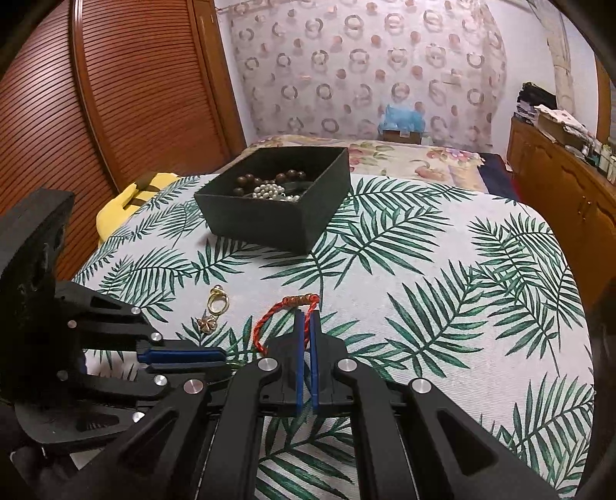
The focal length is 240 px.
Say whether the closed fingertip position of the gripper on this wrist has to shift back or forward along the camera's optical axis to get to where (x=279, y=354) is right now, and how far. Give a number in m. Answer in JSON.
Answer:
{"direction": "back", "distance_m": 0.041}

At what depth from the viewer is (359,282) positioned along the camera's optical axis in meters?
0.182

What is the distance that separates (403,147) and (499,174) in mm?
536

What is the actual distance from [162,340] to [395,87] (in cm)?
209.2

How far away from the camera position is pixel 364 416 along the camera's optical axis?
5.5 centimetres

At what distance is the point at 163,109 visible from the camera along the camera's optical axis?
78.6cm

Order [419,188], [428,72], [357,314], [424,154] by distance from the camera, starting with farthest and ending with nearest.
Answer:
[428,72], [424,154], [419,188], [357,314]

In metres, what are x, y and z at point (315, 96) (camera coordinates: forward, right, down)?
(1.692, 0.072, -1.404)

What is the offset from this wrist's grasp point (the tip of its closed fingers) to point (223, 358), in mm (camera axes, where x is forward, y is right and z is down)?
(11, -56, 28)

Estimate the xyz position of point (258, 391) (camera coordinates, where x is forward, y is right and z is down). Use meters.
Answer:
(0.066, -0.015, 0.042)

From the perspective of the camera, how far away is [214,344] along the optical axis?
0.161 m

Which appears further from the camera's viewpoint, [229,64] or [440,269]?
[229,64]

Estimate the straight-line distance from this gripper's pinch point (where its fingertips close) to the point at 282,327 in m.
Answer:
0.042

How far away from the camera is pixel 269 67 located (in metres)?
1.571

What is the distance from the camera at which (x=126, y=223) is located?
355 millimetres

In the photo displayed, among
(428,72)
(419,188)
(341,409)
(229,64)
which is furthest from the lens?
(229,64)

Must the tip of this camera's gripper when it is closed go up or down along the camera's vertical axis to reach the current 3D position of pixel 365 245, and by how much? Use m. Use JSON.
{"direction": "up", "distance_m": 0.050}

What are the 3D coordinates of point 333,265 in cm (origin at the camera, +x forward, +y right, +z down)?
(20.0, 2.3, 0.5)

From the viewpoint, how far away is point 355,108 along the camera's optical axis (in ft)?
5.466

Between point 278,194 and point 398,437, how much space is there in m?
0.237

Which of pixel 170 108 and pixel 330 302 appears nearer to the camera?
pixel 330 302

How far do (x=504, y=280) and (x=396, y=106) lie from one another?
6.456 feet

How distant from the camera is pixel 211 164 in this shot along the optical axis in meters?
1.191

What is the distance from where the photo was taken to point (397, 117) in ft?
5.107

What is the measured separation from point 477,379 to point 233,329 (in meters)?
0.177

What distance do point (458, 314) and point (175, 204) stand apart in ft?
1.374

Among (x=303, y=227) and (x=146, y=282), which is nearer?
(x=303, y=227)
